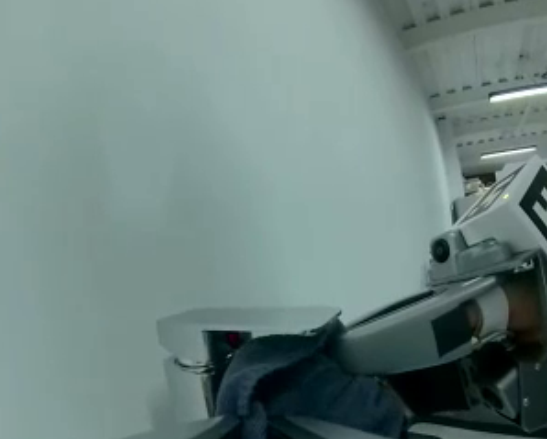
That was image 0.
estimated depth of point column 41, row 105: 15.0 cm
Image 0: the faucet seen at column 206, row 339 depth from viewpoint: 12.6 cm
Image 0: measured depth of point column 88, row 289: 15.1 cm
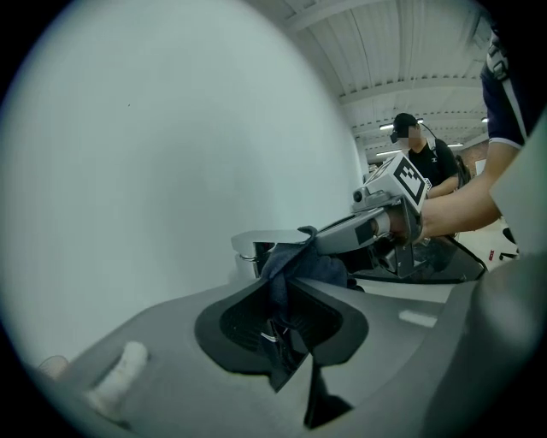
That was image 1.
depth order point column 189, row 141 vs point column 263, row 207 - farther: point column 263, row 207
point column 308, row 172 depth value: 44.9 cm
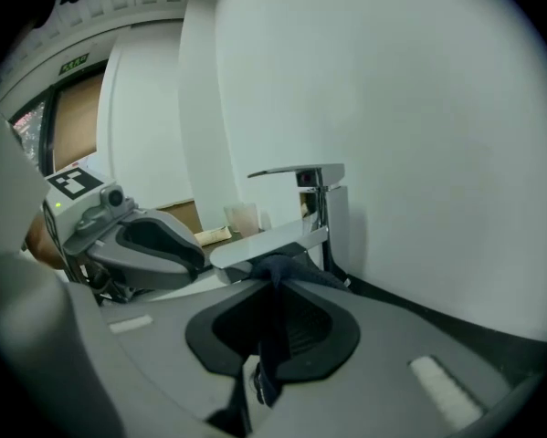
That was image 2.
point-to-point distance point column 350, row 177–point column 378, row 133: 7.1 cm
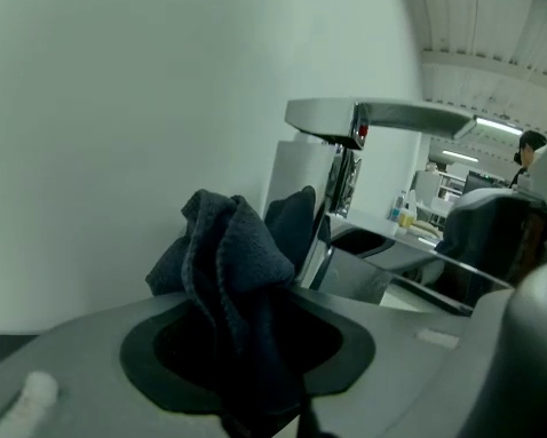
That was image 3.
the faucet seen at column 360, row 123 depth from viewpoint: 7.9 cm
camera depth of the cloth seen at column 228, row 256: 8.6 cm
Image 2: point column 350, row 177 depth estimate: 17.6 cm
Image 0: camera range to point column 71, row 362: 12.8 cm
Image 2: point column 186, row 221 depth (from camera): 75.2 cm
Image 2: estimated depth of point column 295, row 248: 11.6 cm
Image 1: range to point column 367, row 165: 338.9 cm
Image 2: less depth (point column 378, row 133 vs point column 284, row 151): point column 378, row 133
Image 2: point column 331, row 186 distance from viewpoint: 12.6 cm
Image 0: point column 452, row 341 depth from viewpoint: 12.3 cm
